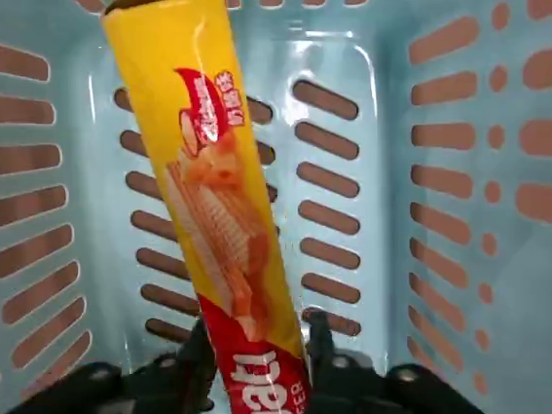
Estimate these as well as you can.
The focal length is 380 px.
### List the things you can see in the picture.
snack packet, plastic basket, gripper fingers

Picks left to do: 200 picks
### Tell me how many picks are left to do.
There are 200 picks left to do.

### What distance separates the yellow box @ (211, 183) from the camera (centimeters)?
9.9

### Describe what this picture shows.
A dark gripper is at a yellow and red wafer snack package inside a light blue plastic basket with slotted sides and bottom.

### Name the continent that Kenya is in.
Africa

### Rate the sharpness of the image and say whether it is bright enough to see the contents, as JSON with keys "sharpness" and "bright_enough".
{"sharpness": "slightly blurry", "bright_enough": true}

